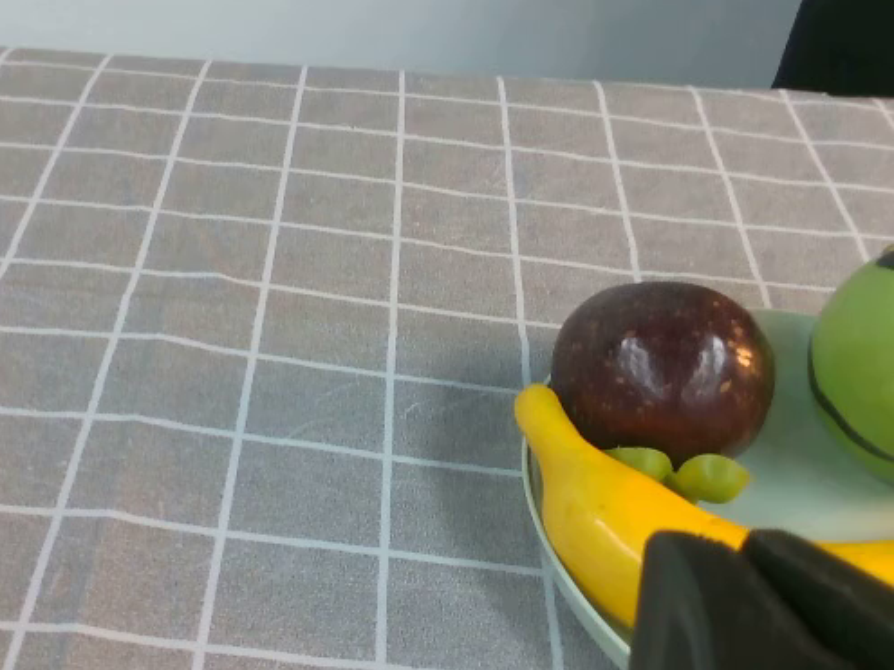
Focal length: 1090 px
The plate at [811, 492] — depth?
0.344 metres

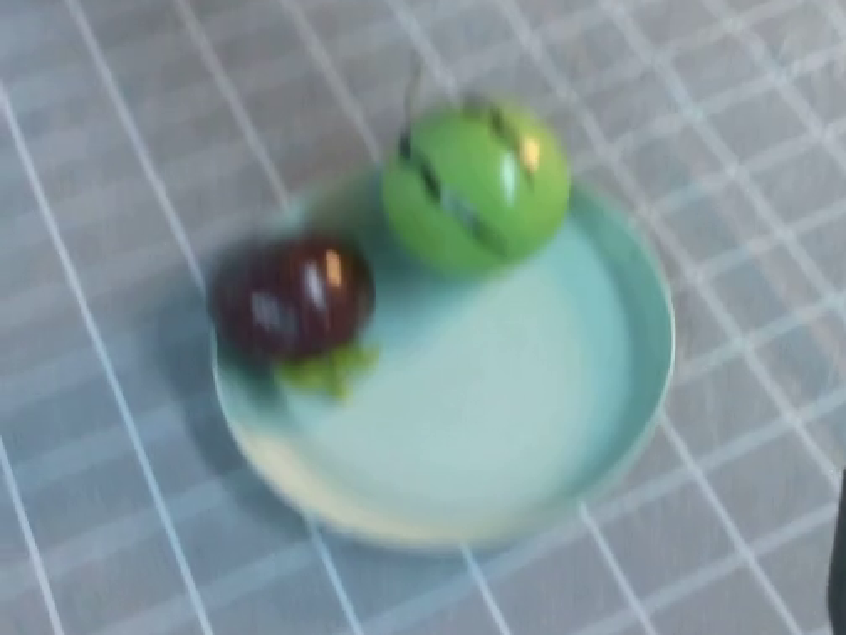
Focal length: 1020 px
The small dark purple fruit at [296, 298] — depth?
0.373 metres

